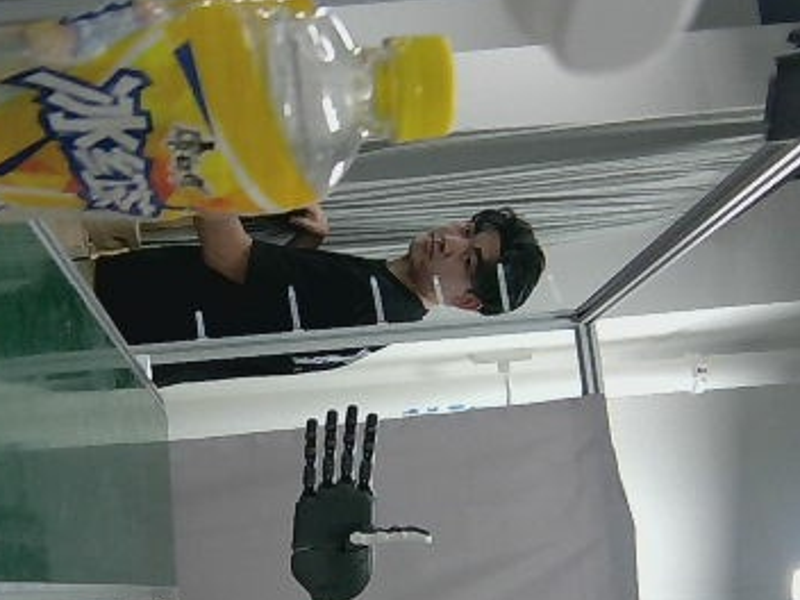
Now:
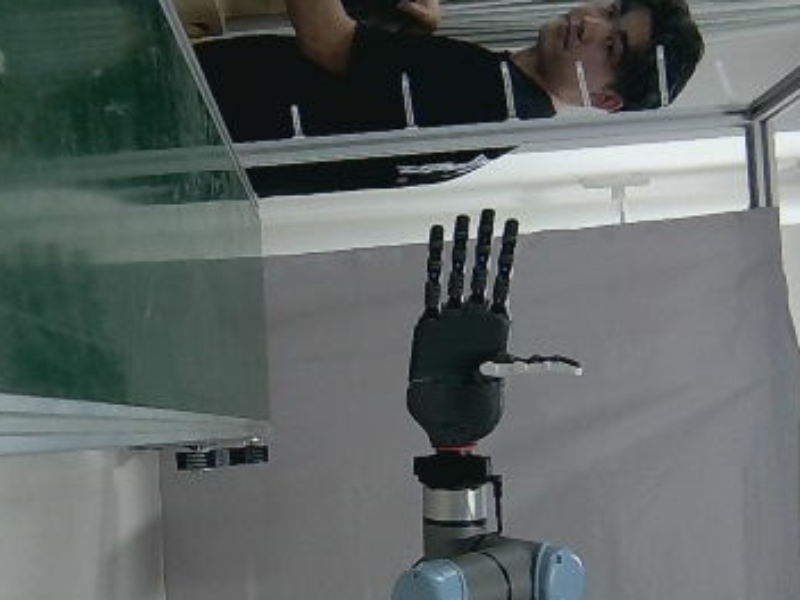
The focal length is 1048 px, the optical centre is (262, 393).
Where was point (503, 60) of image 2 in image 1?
[378, 270]
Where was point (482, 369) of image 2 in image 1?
[352, 538]
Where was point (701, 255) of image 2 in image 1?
[544, 435]
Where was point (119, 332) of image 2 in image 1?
[43, 532]
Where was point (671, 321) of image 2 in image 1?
[523, 491]
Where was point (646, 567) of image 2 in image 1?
out of view
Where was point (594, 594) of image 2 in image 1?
out of view
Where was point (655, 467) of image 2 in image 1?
out of view
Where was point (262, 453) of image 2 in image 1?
out of view
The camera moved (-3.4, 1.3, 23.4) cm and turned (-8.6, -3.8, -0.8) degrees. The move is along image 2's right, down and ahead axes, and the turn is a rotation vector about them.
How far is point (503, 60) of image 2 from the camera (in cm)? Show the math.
In image 1: (378, 270)
Lens distortion: small
With the camera's turn undone = (378, 270) rotated by (8.6, 3.8, 0.8) degrees = (457, 107)
Shift in y = 107 − 60 = 47 px
Pixels from centre = 107 − 393 = -286 px
Depth = (focal length × move down − pixels from centre × move ahead) ÷ shift = (1048 × 1.3 − (-286) × 23.4) ÷ 47 = (1362.4 − (-6692.4)) ÷ 47 = 8054.8 ÷ 47 = 171.4 cm
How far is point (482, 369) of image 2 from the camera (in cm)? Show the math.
In image 1: (352, 538)
Lens distortion: small
With the camera's turn undone = (352, 538) rotated by (8.6, 3.8, 0.8) degrees = (421, 382)
Shift in x = 421 − 482 = -61 px
Pixels from centre = 421 − 262 = 159 px
Depth = (focal length × move right − pixels from centre × move ahead) ÷ shift = (1048 × (-3.4) − 159 × 23.4) ÷ (-61) = (-3563.2 − 3720.6) ÷ (-61) = -7283.8 ÷ (-61) = 119.4 cm
